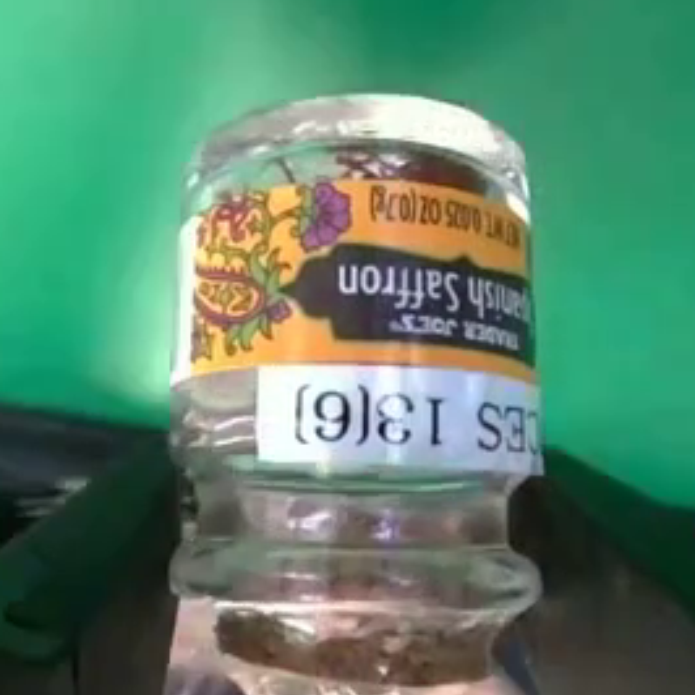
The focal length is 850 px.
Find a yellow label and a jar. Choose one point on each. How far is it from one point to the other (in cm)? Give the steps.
Yellow label: pixel (351, 270), depth ≈ 8.6 cm
Jar: pixel (356, 387), depth ≈ 8.3 cm
Offset in the image plane ≈ 1.2 cm
Depth offset = 8.6 - 8.3 = 0.3 cm
Straight-line distance = √(offset in the image plane² + depth offset²) = √(1.2² + 0.3²) = 1.2 cm
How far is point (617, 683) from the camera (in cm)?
7.4
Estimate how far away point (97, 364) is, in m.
0.202
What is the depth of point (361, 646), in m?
0.078
